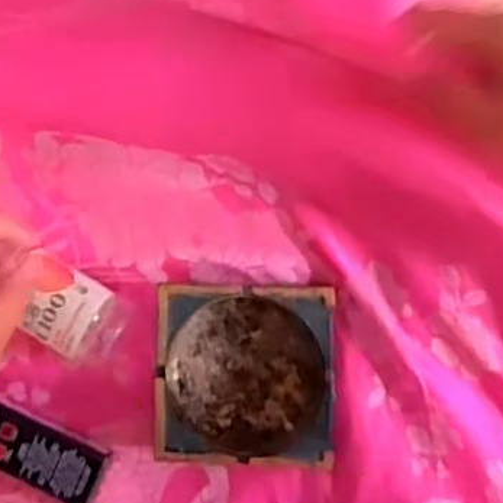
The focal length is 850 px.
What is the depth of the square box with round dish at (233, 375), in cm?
66.5
